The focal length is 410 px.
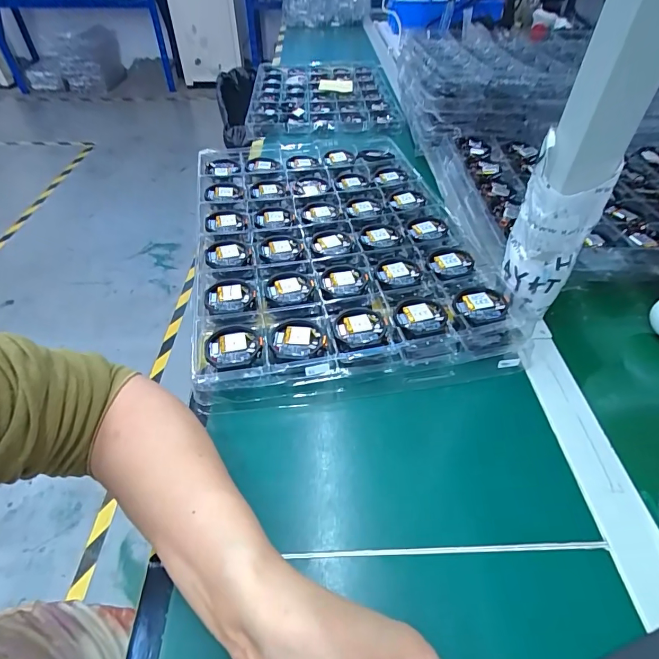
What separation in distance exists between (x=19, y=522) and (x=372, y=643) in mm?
1186

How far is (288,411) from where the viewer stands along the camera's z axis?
1.122ft

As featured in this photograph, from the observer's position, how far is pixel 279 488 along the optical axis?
0.967 feet

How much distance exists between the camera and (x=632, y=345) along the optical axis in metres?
0.443

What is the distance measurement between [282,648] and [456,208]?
511 millimetres

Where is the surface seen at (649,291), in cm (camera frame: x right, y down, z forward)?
(36.4, -4.3, 46.2)

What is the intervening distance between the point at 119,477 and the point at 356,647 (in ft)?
0.582

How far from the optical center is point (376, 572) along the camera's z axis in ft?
0.841

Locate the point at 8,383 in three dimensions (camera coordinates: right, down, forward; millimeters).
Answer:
(-178, 30, 226)

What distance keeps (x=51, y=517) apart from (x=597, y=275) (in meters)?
1.254

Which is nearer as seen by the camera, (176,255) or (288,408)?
(288,408)

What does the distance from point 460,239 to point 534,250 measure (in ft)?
0.376

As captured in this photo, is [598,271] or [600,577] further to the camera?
[598,271]

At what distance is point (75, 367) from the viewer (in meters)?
0.273

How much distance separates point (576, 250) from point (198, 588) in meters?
0.374

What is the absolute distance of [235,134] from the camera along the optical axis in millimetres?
1205

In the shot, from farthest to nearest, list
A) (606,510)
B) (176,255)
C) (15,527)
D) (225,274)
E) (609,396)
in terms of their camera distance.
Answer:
(176,255), (15,527), (609,396), (225,274), (606,510)

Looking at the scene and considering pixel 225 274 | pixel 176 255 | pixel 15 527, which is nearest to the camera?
pixel 225 274

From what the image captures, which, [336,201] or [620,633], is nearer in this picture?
[620,633]

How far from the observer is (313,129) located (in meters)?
0.799

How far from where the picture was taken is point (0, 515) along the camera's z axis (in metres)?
1.007

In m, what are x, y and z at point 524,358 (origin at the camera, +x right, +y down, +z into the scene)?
(0.176, 0.026, 0.365)

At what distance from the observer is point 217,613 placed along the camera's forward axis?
0.188 m
